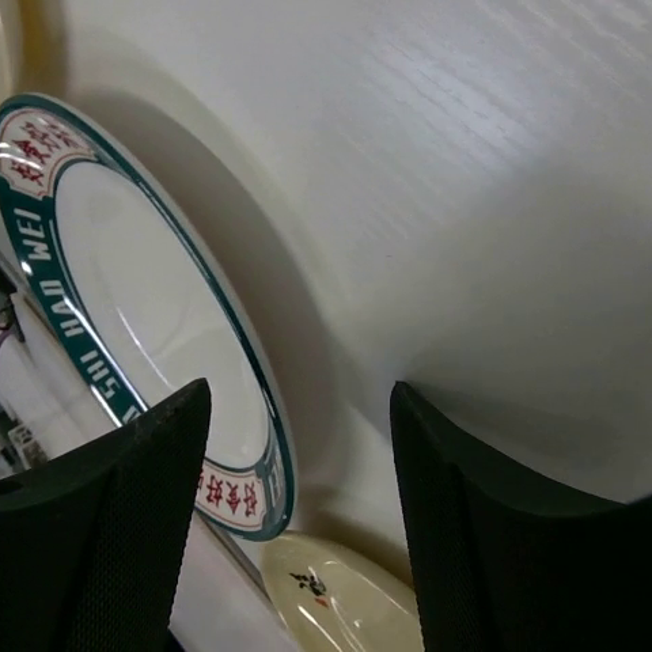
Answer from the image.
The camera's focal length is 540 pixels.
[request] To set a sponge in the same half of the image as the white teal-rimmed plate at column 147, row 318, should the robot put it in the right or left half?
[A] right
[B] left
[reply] [B] left
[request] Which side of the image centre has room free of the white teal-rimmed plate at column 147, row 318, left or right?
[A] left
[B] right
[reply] [B] right
